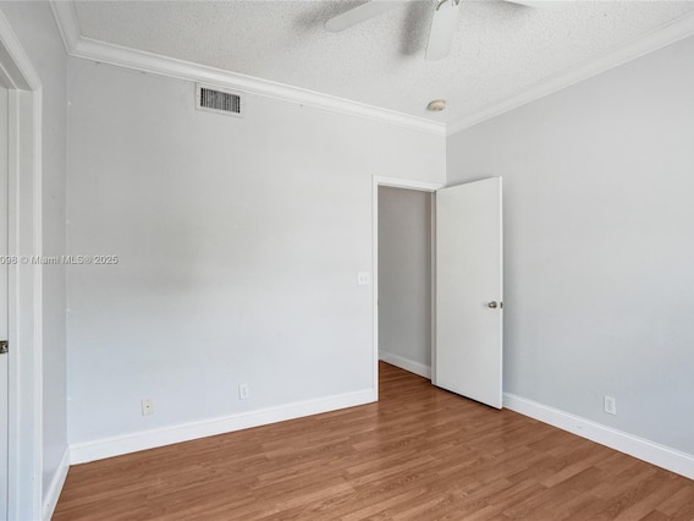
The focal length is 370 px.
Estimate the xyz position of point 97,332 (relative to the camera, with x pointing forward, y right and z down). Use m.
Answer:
(2.43, -1.63, 0.47)

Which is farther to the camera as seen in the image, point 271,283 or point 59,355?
point 271,283

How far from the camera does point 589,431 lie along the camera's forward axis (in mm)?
2698

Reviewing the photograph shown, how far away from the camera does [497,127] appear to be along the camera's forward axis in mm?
3393

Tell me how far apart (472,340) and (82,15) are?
369 centimetres

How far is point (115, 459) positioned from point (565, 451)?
9.89 feet

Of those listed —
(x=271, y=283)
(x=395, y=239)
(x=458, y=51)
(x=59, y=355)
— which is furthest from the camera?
(x=395, y=239)

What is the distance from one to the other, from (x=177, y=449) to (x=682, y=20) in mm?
4220

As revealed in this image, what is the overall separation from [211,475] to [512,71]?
3.48m

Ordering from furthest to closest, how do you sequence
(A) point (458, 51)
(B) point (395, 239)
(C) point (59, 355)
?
1. (B) point (395, 239)
2. (A) point (458, 51)
3. (C) point (59, 355)

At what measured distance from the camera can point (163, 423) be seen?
8.60 feet

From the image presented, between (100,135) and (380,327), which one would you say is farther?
(380,327)

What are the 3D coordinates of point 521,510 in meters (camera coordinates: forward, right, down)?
(1.93, 0.92, 1.31)

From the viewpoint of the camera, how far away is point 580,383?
2.77 m

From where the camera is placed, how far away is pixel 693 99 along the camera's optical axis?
2.21m

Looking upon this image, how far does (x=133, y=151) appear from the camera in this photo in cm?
253

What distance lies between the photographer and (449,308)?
12.1 ft

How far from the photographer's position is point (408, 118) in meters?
3.63

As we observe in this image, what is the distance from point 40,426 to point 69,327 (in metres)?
0.85

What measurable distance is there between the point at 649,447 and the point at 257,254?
119 inches

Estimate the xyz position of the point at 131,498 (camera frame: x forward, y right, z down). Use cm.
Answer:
(205, -119, 131)

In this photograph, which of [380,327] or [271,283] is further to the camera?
[380,327]

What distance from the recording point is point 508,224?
3322mm
